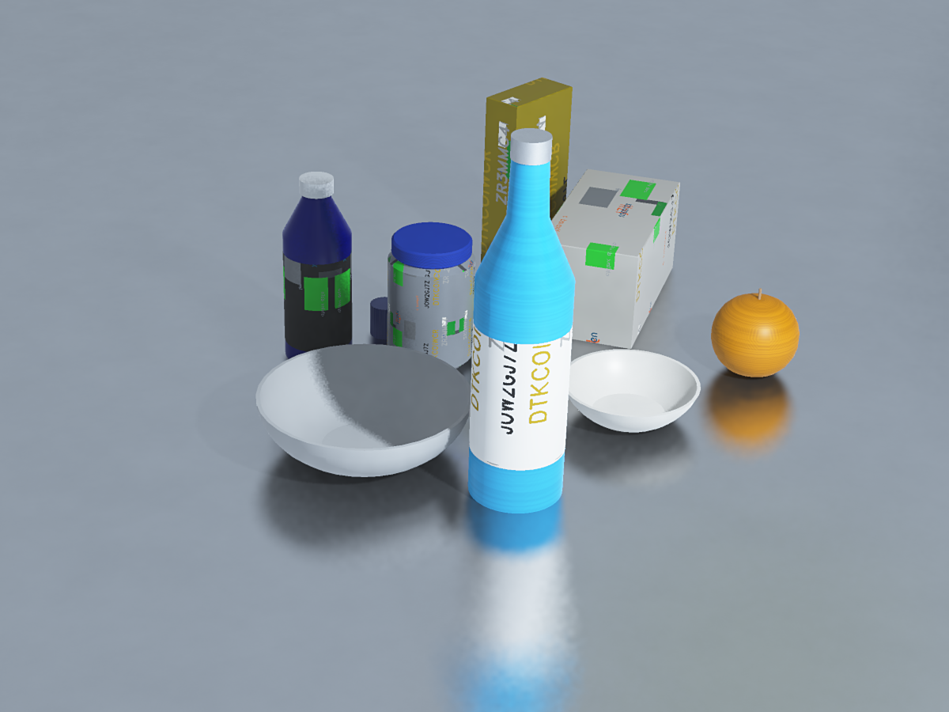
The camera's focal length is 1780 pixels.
The nearer to the camera, of pixel (18,645) and the bowl at (364,408), is pixel (18,645).
Relative to the box at (617,251), pixel (726,149) is further back by 1.6 ft.
Weighing pixel (692,172) against pixel (643,249) for camera distance, the nearer is pixel (643,249).
The segment joining the jar at (432,291) and the box at (617,251) has a length of 0.6 ft.
Of pixel (679,229) and pixel (460,420), the more remote from the camera is pixel (679,229).
Taking depth into account, pixel (692,172) and the bowl at (364,408) are 2.2 ft apart.
Pixel (679,229) lies at a distance from pixel (580,339) of about 0.9 ft.
